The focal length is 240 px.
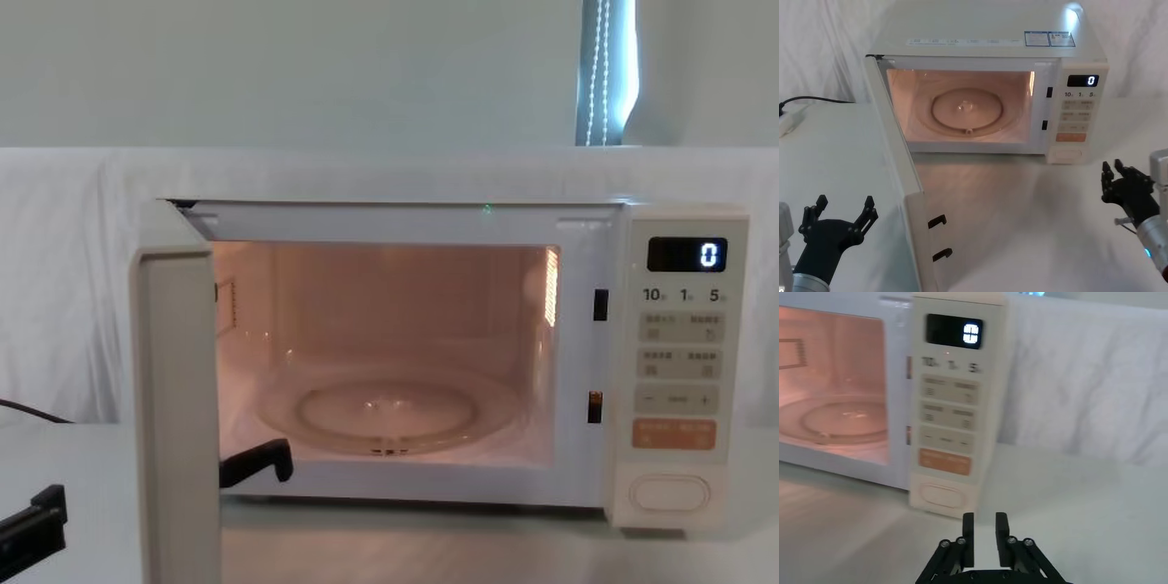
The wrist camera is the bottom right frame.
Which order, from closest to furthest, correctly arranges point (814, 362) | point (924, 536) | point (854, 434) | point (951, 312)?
point (951, 312) < point (924, 536) < point (854, 434) < point (814, 362)

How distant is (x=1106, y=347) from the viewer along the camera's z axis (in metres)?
0.433

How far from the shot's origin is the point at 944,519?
298mm

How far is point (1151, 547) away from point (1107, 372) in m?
0.304

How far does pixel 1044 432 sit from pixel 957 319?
37.7cm

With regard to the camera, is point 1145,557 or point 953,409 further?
point 1145,557

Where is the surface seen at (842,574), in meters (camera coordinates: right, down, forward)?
(-0.121, 0.125, 0.220)

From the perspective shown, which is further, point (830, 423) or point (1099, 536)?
point (830, 423)

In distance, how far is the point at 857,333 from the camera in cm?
41.7

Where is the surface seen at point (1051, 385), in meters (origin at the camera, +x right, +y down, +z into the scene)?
(0.157, -0.109, 0.479)

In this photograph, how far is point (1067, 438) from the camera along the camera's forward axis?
20.54 inches

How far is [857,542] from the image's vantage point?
25.3 centimetres

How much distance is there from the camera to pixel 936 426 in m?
0.243

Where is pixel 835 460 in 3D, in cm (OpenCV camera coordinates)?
(-18.2, 2.7, 31.4)

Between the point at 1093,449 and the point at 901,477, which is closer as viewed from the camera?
the point at 901,477

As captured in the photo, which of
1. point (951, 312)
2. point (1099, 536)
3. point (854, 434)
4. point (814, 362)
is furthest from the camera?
point (814, 362)

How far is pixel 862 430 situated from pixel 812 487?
0.344ft

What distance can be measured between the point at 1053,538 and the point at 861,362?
1.423ft

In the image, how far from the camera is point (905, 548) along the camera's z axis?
9.97 inches

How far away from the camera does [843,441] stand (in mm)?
344

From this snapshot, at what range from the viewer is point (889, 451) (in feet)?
0.878

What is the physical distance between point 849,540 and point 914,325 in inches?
8.97

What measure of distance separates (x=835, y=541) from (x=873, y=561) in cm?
5.1
